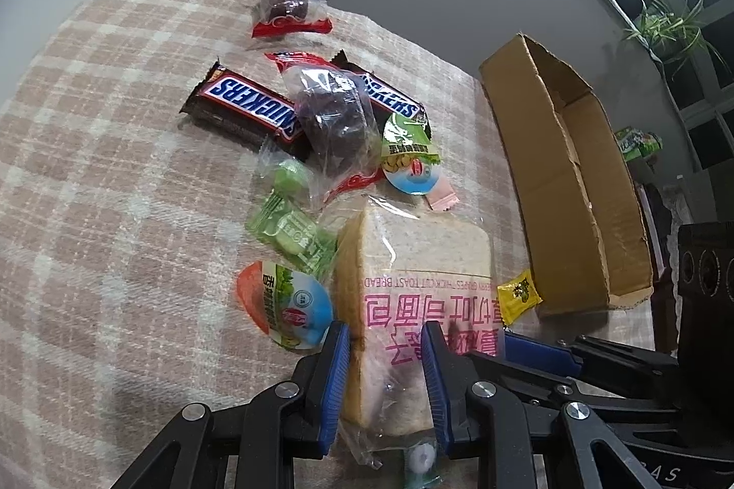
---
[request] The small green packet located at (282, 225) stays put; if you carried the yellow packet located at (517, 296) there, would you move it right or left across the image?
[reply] Left.
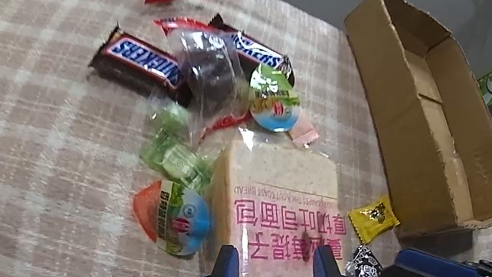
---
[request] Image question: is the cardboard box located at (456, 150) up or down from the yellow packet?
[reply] Up.
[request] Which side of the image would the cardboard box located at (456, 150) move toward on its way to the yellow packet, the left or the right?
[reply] Left.
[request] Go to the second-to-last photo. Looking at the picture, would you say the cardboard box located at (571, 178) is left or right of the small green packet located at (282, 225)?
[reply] Right.
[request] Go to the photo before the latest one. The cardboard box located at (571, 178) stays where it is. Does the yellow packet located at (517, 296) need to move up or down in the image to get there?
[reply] Up.
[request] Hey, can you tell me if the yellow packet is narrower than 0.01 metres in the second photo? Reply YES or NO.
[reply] NO.
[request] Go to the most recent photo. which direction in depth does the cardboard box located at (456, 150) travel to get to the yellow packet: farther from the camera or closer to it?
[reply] Closer.
